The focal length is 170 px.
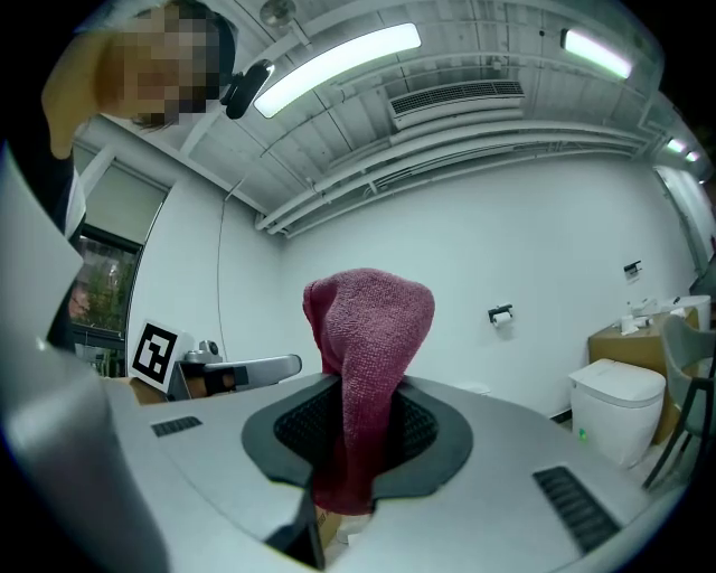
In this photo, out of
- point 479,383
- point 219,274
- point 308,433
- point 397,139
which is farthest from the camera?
point 219,274

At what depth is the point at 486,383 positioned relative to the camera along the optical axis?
1.008 metres

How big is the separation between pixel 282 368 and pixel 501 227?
70.17 inches

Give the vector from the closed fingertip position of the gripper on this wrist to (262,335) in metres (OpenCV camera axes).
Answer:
(-1.090, 0.475, 1.571)

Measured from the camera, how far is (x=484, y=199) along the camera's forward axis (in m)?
1.287

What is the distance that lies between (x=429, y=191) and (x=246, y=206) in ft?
7.177

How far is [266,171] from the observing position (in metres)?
1.543

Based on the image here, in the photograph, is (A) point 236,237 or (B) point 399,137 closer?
(B) point 399,137

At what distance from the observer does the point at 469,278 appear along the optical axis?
1241 mm

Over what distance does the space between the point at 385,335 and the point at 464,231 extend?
1632 millimetres

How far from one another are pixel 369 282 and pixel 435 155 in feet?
5.917

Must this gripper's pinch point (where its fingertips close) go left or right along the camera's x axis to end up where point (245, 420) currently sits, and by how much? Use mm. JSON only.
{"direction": "left", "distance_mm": 37}

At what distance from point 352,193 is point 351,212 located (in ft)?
0.990

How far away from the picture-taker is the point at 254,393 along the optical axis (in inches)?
2.60

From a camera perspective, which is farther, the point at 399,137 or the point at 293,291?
the point at 293,291

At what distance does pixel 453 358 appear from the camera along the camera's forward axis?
1.161 m

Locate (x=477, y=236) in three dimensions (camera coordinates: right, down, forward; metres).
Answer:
(1.012, -0.446, 1.270)

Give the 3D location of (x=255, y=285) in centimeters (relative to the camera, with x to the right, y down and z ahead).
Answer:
(-121.6, -2.0, 175.5)

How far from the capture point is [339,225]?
193.5 centimetres

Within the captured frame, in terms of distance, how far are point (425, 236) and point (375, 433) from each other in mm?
1616

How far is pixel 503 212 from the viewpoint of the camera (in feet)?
3.912

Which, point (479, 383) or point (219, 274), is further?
point (219, 274)

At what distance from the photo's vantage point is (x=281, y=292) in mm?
2095

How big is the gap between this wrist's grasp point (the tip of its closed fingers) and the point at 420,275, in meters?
1.423

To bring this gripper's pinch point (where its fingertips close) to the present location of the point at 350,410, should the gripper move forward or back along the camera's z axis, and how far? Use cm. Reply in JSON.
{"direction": "back", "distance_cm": 3.5}

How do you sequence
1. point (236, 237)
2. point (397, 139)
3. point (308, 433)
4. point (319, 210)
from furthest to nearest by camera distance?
point (319, 210) → point (236, 237) → point (397, 139) → point (308, 433)

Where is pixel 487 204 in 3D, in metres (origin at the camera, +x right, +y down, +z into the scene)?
(1.186, -0.787, 1.273)
